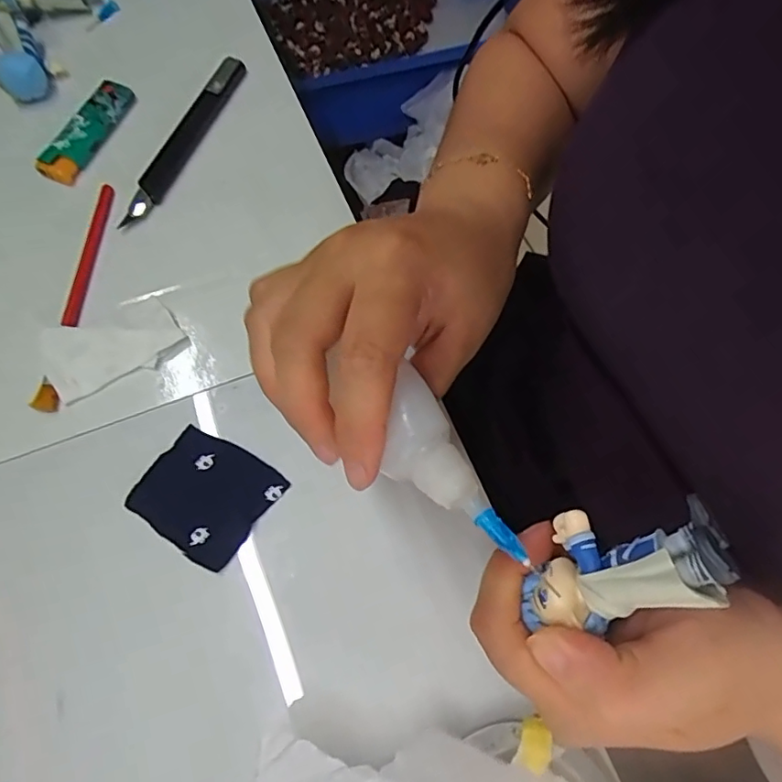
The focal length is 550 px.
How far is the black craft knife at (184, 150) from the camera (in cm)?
35.3
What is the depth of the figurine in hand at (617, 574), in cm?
15.6
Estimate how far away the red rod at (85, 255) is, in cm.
32.3
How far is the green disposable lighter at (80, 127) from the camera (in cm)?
35.4
